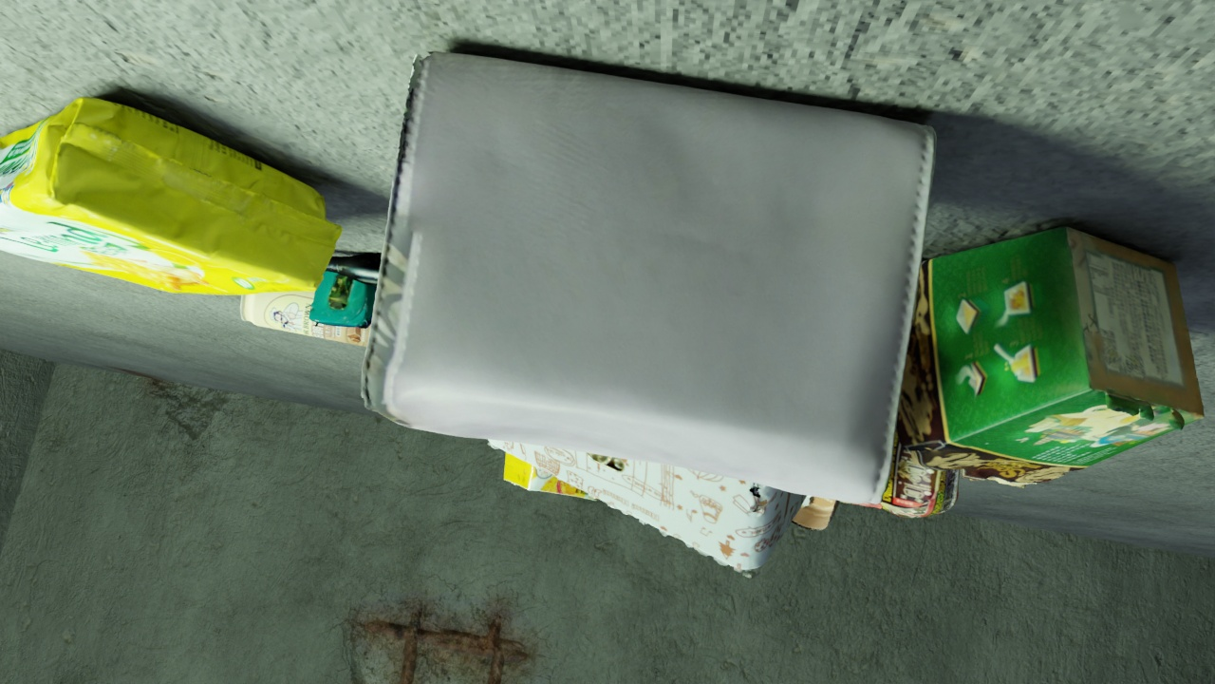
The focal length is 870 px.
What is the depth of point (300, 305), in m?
0.732
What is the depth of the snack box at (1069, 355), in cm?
43.3
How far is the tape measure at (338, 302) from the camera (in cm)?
71.4
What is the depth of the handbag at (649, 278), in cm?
34.8
